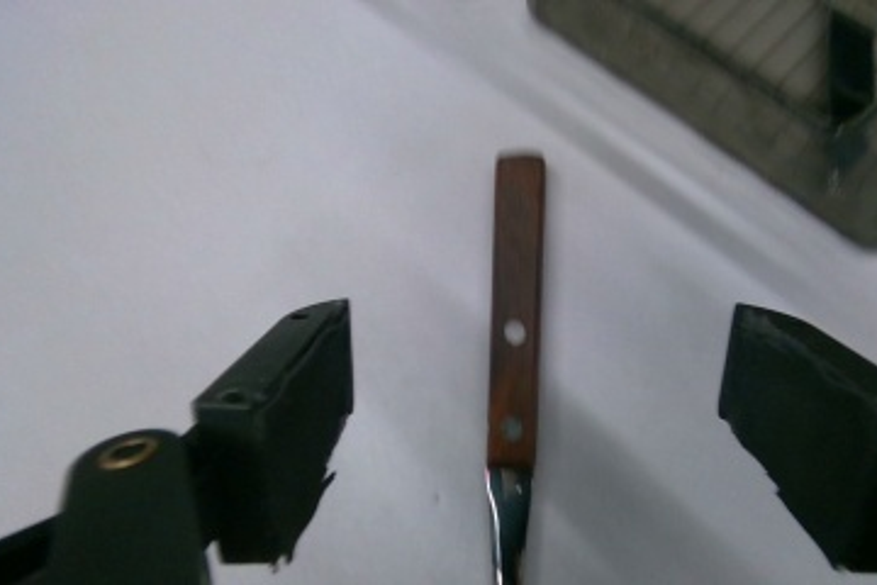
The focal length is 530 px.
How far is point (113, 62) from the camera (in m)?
0.207
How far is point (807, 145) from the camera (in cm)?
15.0
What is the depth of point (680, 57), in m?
0.160
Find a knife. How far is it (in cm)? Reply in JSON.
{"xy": [517, 166], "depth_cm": 17.3}
